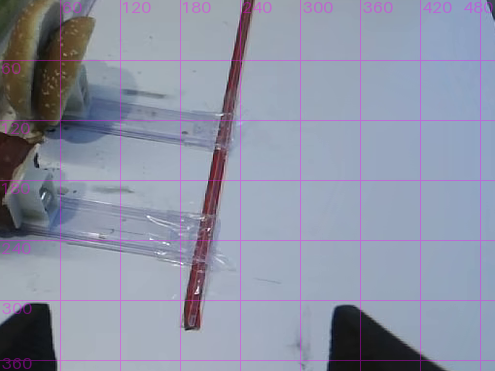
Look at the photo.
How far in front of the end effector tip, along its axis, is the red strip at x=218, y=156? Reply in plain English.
25.8 cm or so.
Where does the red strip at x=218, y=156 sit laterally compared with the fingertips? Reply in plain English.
Approximately 2.2 cm right.
